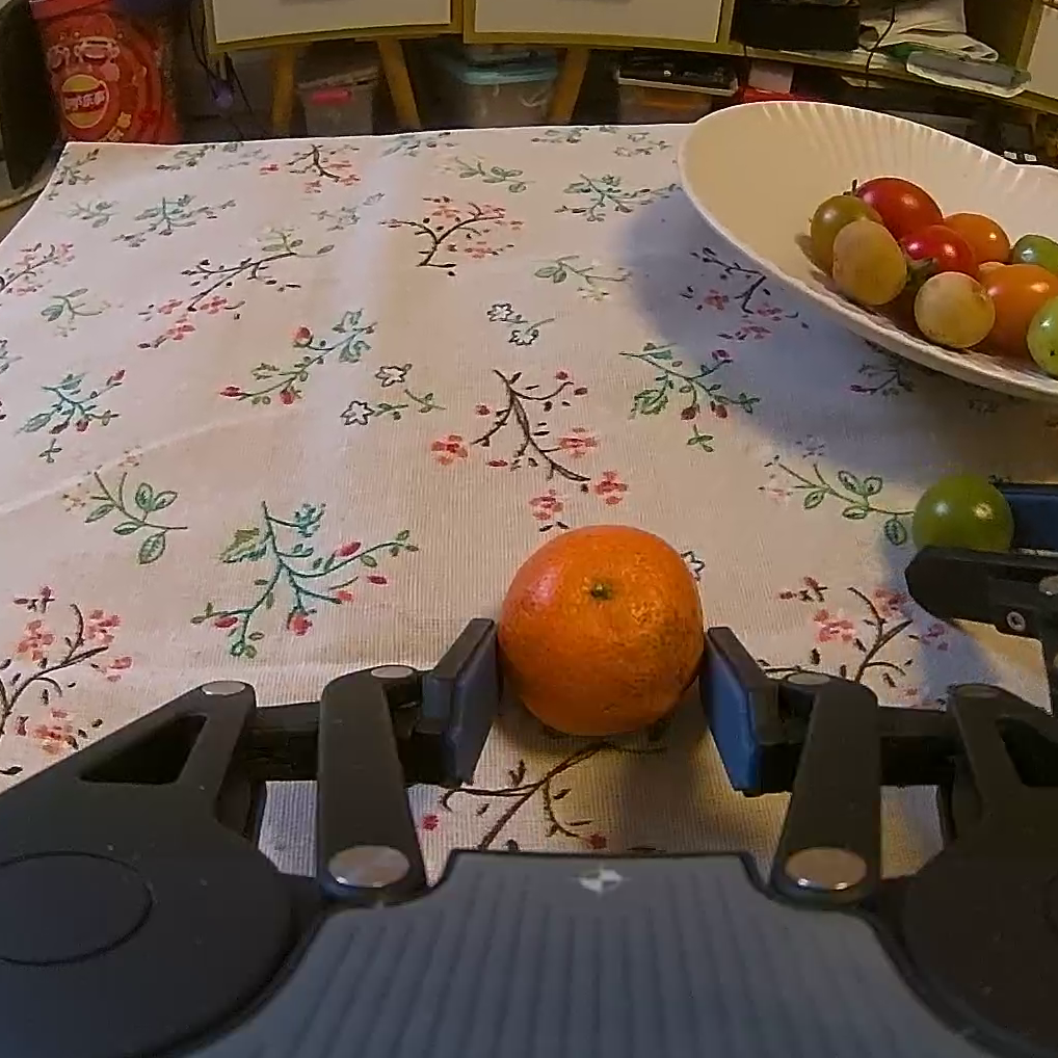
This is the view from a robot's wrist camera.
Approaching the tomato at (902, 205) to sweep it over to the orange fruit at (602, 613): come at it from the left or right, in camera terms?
right
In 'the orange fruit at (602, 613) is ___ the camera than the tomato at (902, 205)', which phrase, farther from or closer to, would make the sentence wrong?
farther from
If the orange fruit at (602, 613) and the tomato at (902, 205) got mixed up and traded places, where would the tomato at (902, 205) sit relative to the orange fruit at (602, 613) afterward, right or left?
left
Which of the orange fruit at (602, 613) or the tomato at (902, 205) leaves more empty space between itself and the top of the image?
the orange fruit
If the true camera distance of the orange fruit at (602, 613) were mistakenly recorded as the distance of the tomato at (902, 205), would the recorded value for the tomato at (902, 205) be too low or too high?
too low
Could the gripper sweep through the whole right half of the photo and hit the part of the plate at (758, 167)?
yes
